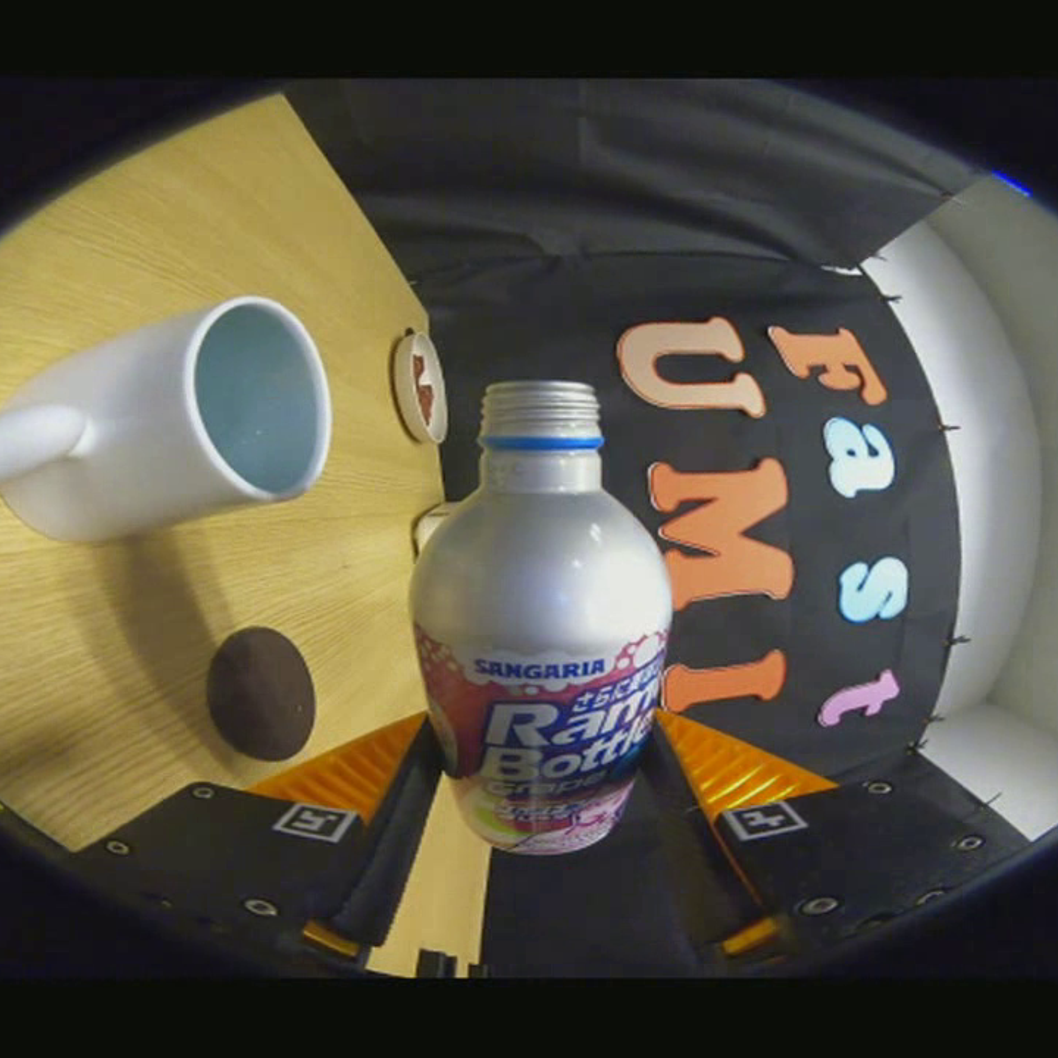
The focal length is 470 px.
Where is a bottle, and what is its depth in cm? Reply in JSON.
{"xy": [538, 575], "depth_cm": 9.4}
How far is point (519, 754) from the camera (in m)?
0.105
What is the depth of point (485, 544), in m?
0.098
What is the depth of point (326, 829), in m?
0.066
